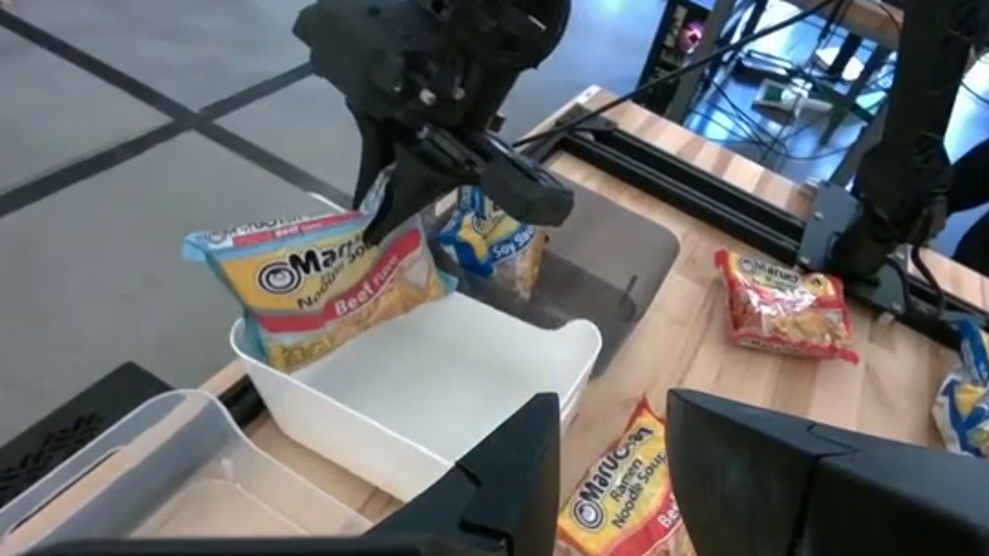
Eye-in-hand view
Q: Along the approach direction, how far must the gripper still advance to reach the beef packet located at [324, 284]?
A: I'd say 9.3 in.
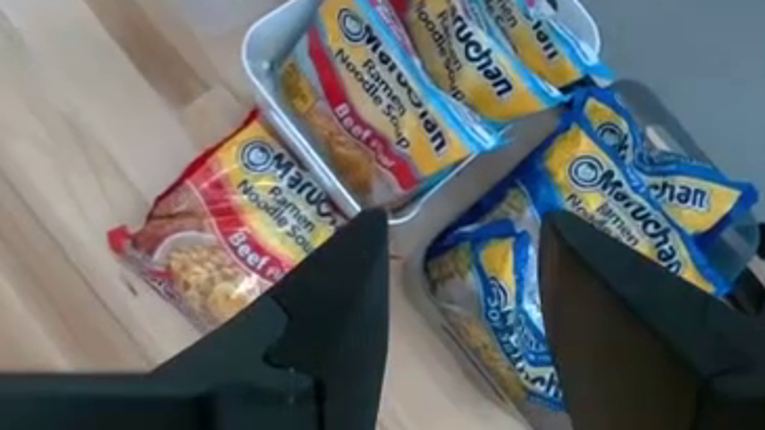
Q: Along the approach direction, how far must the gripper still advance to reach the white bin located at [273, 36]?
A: I'd say 11.5 in.
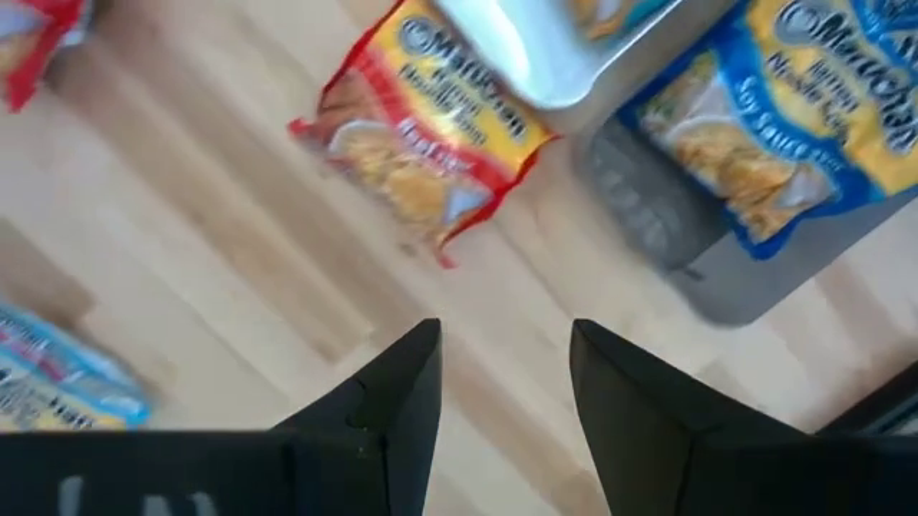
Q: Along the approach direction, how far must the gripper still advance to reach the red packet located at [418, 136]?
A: I'd say 7.5 in.
